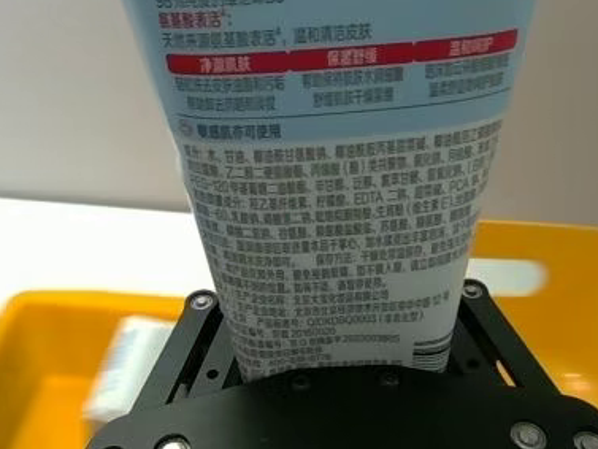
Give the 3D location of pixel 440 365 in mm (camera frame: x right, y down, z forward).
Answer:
(29, 28, 129)

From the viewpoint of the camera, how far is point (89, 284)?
18.91 inches

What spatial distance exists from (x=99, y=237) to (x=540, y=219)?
363mm

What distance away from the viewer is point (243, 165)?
93 millimetres

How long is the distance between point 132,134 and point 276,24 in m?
0.44

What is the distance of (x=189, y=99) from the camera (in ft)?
0.28

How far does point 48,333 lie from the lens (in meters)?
0.38

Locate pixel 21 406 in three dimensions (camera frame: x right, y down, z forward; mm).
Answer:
(-164, 107, 382)

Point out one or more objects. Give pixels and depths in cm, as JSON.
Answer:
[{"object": "pale blue squeeze tube", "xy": [333, 76], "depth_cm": 8.4}]

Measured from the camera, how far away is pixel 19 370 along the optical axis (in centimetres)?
38.2

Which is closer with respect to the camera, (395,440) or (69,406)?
(395,440)

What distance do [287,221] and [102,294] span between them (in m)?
0.30

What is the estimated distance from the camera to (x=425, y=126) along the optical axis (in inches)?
3.56

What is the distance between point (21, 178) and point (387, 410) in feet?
1.65

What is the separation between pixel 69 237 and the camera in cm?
52.0

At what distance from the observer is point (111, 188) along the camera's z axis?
536 mm

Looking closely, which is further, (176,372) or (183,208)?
(183,208)

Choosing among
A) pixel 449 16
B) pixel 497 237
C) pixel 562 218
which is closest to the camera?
pixel 449 16
